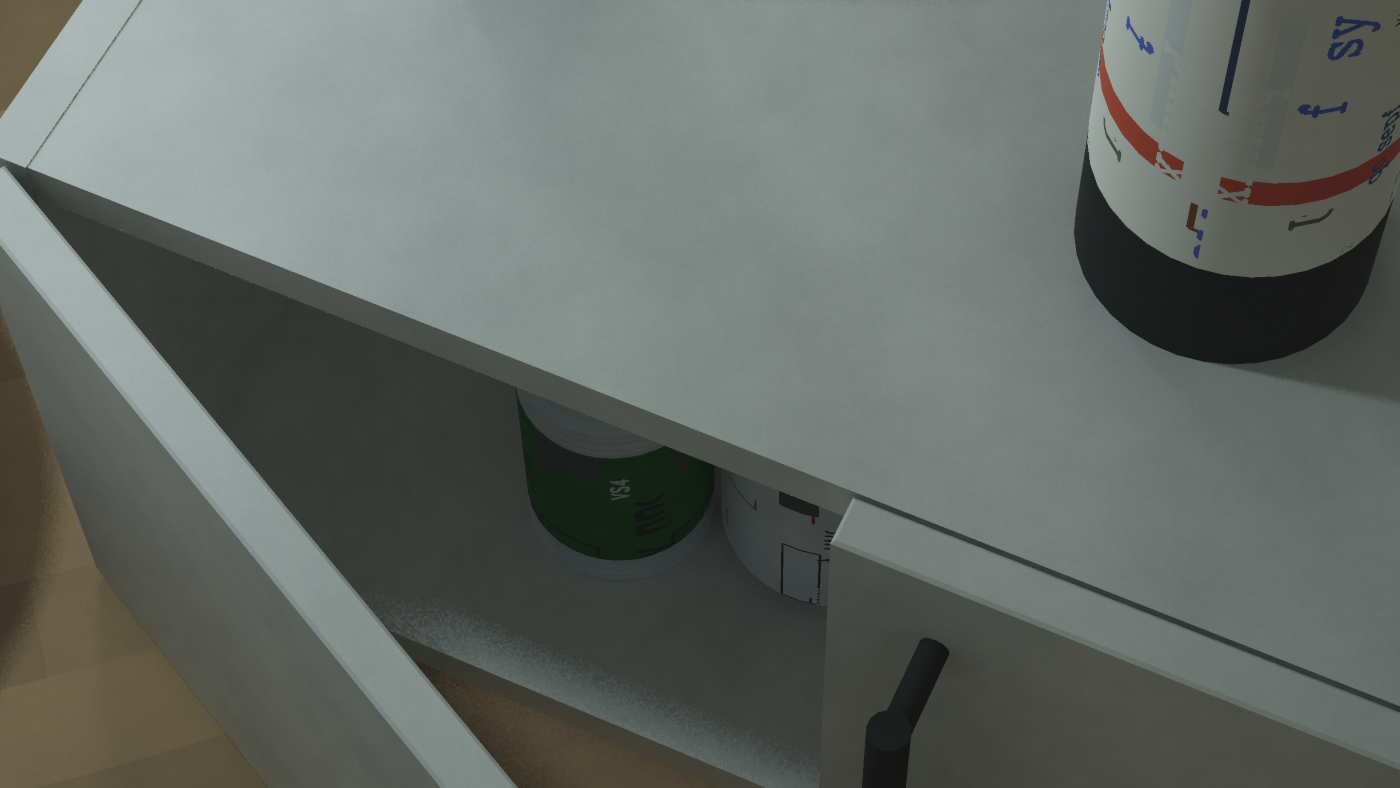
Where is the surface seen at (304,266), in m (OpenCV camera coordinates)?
(-0.101, -0.032, 0.828)

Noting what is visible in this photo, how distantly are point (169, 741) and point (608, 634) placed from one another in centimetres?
13.8

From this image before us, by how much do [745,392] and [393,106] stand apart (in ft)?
0.417

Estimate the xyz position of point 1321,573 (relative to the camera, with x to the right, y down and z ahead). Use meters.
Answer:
(0.149, 0.043, 0.779)

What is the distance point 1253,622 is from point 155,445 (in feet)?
0.895

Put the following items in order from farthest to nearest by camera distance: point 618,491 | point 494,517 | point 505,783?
point 494,517
point 618,491
point 505,783

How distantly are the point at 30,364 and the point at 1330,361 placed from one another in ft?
1.163

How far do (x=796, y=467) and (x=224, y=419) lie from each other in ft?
0.970

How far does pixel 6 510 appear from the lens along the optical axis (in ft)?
3.394

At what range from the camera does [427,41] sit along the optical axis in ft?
2.834

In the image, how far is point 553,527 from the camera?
988mm

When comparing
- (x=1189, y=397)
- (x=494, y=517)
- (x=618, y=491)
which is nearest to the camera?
(x=1189, y=397)

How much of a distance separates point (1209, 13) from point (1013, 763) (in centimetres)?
23.0

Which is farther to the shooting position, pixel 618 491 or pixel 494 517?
pixel 494 517

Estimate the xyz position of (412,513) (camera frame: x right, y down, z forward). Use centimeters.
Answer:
(-9.0, 3.7, 101.6)

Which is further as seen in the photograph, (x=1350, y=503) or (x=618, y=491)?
(x=618, y=491)

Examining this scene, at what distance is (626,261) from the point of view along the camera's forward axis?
32.57 inches

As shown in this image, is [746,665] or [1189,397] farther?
[746,665]

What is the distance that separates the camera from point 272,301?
1.043m

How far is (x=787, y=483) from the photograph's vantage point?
0.804 metres

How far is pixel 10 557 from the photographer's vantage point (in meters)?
1.026

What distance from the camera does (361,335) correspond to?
1050mm

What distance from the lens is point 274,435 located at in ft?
3.383
